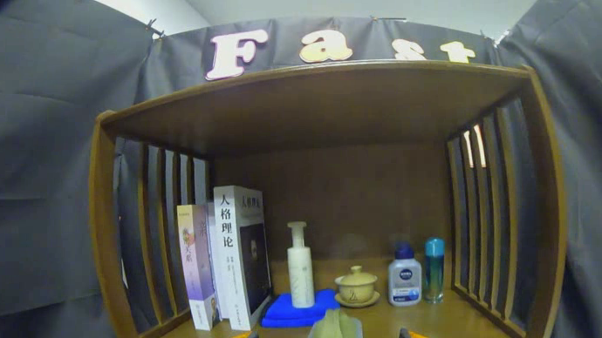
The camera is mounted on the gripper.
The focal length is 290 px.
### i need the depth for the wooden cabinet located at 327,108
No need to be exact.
39 cm

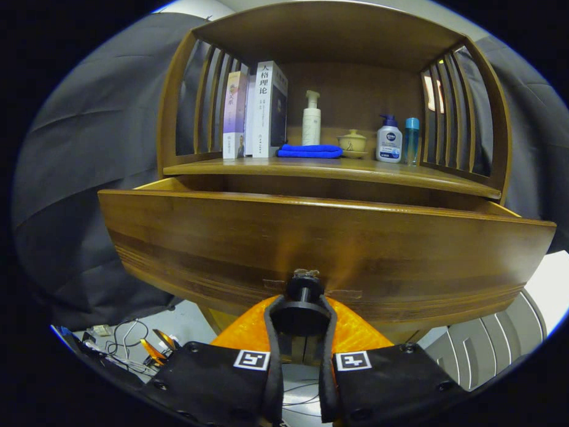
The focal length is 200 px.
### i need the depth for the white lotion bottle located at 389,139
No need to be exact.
40 cm

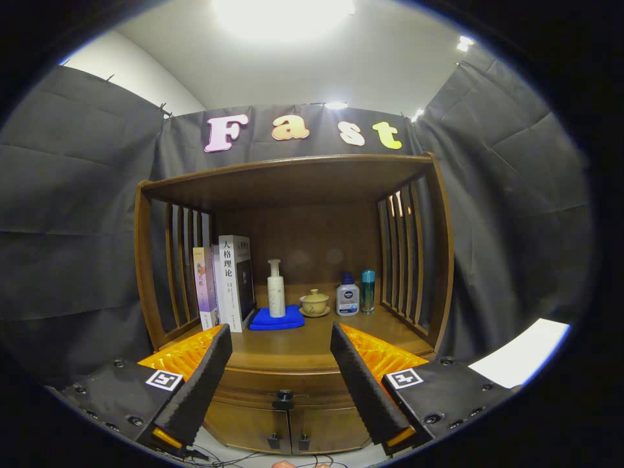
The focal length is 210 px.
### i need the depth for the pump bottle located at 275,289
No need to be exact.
53 cm

